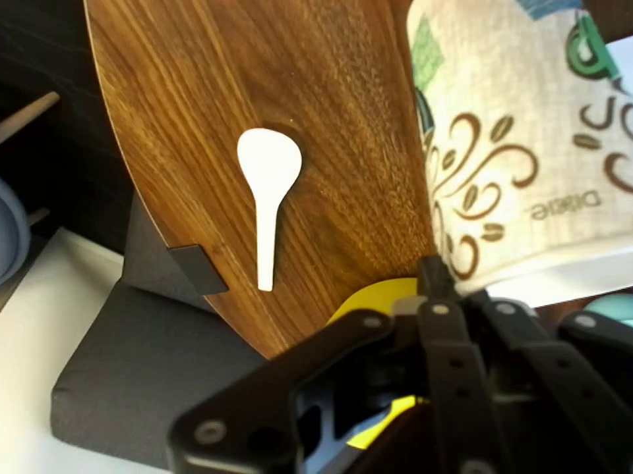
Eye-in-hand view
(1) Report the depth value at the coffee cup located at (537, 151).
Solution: 5.1 in
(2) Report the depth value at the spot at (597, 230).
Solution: 4.6 in
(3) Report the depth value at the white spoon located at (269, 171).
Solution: 11.6 in
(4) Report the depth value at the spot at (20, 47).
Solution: 57.4 in
